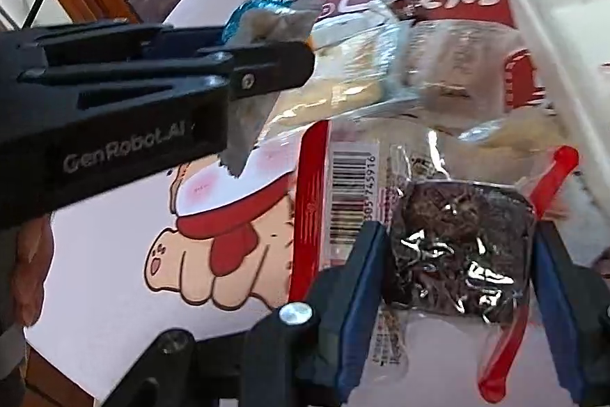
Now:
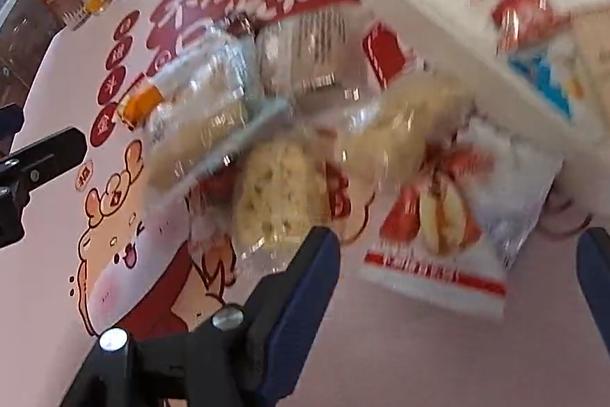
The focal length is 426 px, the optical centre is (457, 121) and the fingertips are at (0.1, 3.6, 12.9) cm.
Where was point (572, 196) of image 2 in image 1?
out of view
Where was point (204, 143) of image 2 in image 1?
[334, 103]
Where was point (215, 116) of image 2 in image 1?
[352, 83]
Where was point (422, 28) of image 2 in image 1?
[554, 76]
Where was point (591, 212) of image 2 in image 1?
out of view
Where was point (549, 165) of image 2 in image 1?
[608, 235]
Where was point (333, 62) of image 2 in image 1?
[470, 75]
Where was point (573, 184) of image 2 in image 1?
out of view
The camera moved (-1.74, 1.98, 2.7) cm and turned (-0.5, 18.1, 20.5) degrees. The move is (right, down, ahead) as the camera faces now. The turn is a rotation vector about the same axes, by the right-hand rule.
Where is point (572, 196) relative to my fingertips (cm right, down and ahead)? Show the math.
Same point in image 1: out of view, so can't triangulate
Estimated depth ≈ 23.7 cm
Right of the camera ≈ 6.6 cm
Down from the camera ≈ 4.4 cm
From the fingertips = (right, down, depth) - fingertips = (6.6, 4.4, 23.7) - (0.1, 3.6, 12.9) = (6.5, 0.8, 10.8) cm
Is that point where the fingertips would close? no
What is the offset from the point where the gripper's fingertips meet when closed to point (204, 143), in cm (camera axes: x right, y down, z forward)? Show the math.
Same point in image 1: (334, 103)
Lens distortion: too large to triangulate
Estimated depth ≈ 25.1 cm
Right of the camera ≈ -17.1 cm
Down from the camera ≈ 1.5 cm
From the fingertips = (right, down, depth) - fingertips = (-17.1, 1.5, 25.1) - (0.1, 3.6, 12.9) = (-17.2, -2.1, 12.2) cm
Is that point where the fingertips would close? no
